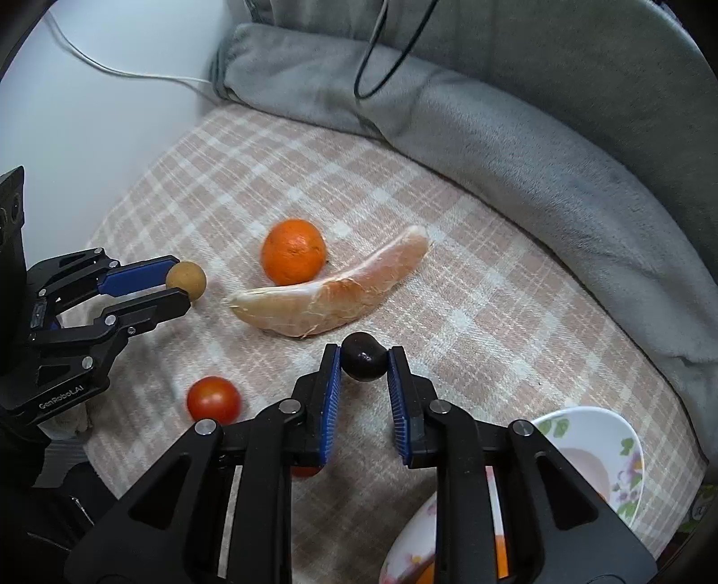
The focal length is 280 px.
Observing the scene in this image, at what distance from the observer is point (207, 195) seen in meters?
0.21

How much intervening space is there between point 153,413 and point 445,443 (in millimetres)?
192

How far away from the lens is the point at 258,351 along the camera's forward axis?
0.511ft

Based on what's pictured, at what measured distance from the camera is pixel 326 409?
78 mm

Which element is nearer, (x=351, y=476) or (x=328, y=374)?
(x=328, y=374)

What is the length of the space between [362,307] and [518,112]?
159 mm

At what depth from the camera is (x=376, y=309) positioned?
6.37 inches

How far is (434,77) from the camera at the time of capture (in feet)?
0.49

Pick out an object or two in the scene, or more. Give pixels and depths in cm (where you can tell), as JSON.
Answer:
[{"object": "pale peeled citrus segment", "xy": [327, 287], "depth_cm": 13.2}, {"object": "red tomato", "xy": [213, 400], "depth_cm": 12.1}, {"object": "white floral bowl", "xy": [619, 430]}]

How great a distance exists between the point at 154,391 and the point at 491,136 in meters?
0.28

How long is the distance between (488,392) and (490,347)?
0.089 ft

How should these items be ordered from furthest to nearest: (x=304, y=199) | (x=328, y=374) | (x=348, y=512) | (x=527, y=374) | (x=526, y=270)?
(x=304, y=199) → (x=526, y=270) → (x=527, y=374) → (x=348, y=512) → (x=328, y=374)

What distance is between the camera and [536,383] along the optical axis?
136 millimetres

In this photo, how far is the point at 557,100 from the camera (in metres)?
0.12

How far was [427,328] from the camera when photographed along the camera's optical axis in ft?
0.51

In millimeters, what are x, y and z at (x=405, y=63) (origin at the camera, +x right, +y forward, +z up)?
(34, 160, 168)

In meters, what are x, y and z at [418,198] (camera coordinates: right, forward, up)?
(0.041, 0.188, 0.061)

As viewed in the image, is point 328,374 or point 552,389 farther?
point 552,389
